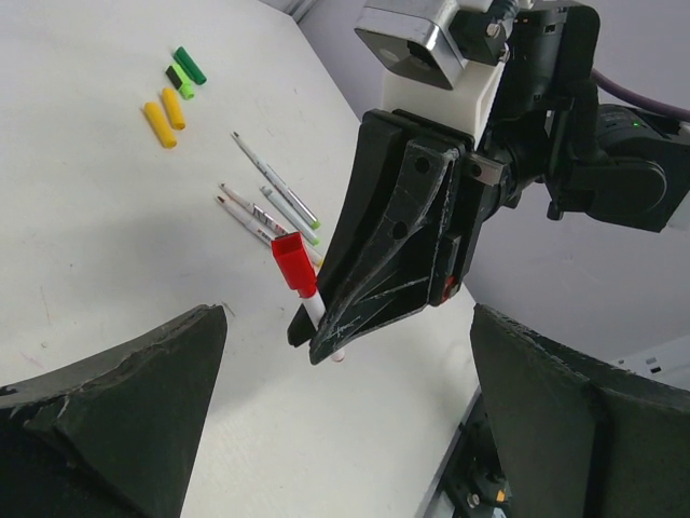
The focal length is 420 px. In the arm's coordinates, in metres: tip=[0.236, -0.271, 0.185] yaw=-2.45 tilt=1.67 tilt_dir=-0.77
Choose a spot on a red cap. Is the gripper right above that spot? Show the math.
Red cap: at (288, 248)
Spot straight below the gripper: (132, 454)
Error right in the picture ≈ -0.018 m, ignoring height (the point only appears right of the landing spot because of the viewpoint)
Error up in the picture ≈ 0.037 m
Picture right, in the arm's axes = (cos(yaw), sin(yaw)) = (cos(-2.45), sin(-2.45)) = (-0.770, -0.638)
Picture up, in the arm's axes = (-sin(yaw), cos(yaw)) = (0.638, -0.770)
Move = error right × picture right + error up × picture up = -0.018 × (-0.770, -0.638) + 0.037 × (0.638, -0.770) = (0.037, -0.017) m
Target = tip + move = (0.236, -0.271) + (0.037, -0.017) = (0.273, -0.288) m
Length of the move = √(0.037² + (-0.017)²) = 0.041 m
Lined up (within 0.02 m)? 0.041 ≥ 0.02, so no
